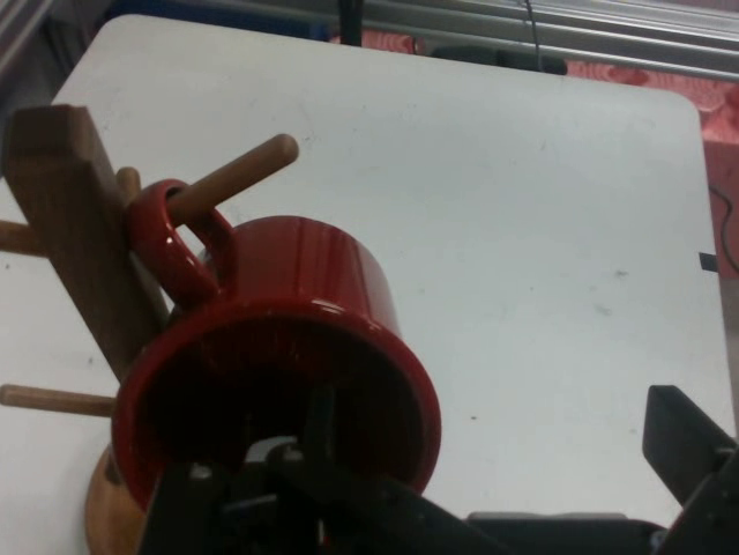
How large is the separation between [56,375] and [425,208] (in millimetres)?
312

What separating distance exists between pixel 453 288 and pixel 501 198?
0.353 feet

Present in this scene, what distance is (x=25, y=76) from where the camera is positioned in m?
0.98

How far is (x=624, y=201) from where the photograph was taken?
23.84 inches

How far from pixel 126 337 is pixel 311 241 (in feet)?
0.24

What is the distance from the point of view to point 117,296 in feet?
0.75

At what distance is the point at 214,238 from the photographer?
0.830 ft

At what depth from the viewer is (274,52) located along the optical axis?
71.0 cm

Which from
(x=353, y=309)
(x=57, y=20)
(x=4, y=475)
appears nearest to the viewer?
(x=353, y=309)

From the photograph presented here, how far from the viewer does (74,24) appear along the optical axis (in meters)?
0.96

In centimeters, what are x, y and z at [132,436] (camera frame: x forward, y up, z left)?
(21.0, -4.7, 7.1)

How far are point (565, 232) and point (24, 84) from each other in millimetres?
785

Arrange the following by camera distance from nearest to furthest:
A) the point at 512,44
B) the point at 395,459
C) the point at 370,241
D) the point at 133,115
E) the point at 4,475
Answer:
the point at 395,459, the point at 4,475, the point at 370,241, the point at 133,115, the point at 512,44

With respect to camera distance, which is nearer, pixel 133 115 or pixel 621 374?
pixel 621 374

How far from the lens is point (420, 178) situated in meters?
0.61

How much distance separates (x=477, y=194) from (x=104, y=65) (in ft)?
1.27

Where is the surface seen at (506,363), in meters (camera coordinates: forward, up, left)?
(0.508, -0.063, -0.099)

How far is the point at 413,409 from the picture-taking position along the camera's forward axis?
221mm

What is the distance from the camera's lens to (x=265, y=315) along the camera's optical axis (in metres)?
0.20

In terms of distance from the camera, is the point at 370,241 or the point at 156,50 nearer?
the point at 370,241

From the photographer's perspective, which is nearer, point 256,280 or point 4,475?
point 256,280

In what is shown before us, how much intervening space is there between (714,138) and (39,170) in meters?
1.04

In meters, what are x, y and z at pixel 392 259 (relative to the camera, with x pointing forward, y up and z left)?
(0.561, 0.014, -0.018)
